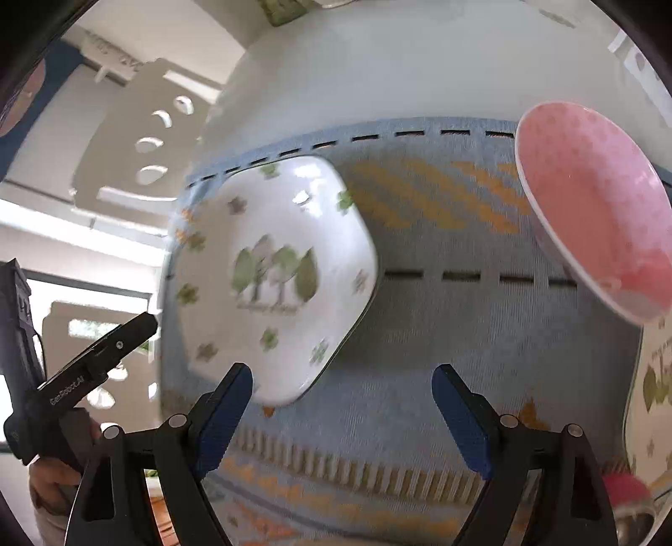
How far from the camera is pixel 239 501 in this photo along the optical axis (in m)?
0.17

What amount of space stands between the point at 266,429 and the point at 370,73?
338 millimetres

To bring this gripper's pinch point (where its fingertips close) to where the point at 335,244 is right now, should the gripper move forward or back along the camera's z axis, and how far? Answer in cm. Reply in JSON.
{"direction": "forward", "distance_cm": 3.7}

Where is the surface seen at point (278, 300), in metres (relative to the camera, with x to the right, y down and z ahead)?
(-0.042, 0.007, 0.184)

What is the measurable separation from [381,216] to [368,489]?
18.4cm

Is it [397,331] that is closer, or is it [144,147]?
[397,331]

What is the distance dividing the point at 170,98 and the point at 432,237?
1.600ft

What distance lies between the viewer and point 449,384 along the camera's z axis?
86 mm

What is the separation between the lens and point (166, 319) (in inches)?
9.59

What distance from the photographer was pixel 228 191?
0.20m

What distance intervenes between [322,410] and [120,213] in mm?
390

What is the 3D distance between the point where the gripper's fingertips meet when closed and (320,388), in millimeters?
44

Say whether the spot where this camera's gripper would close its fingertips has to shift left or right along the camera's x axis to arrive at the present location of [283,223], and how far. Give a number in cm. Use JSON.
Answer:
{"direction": "left", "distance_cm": 4.2}

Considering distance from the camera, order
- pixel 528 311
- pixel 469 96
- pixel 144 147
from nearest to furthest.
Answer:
pixel 528 311
pixel 469 96
pixel 144 147

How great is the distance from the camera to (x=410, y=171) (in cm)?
16.0

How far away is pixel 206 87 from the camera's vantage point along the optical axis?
335 millimetres

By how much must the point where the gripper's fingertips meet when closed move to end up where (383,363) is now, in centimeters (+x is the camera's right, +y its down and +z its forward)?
(2.7, 0.7, 2.0)

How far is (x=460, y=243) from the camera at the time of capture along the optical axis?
141mm

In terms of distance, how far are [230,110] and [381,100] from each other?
0.744 feet

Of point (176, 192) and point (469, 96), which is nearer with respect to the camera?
point (469, 96)

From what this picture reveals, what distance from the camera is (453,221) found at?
0.14 m

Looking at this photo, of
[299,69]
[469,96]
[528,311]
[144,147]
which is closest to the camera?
[528,311]

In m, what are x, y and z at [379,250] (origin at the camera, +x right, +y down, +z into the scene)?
(0.027, -0.025, 0.161)

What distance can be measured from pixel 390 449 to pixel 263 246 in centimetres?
17.3

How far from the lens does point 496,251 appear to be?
0.13 metres

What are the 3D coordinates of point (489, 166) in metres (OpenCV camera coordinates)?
(0.102, -0.083, 0.137)
